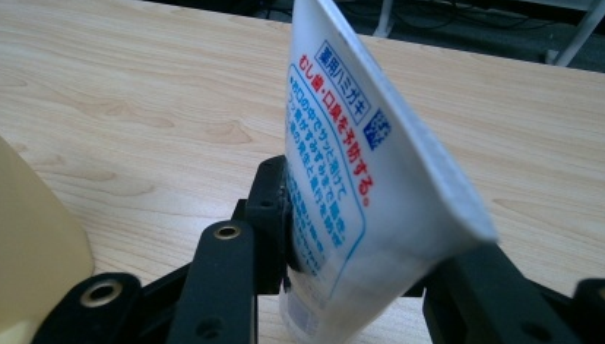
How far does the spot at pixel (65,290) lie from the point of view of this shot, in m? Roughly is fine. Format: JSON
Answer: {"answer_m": 0.16}
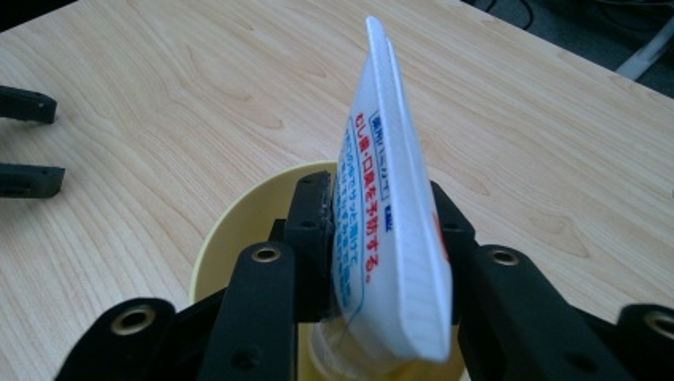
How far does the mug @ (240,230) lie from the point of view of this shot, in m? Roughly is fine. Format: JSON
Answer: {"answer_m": 0.11}
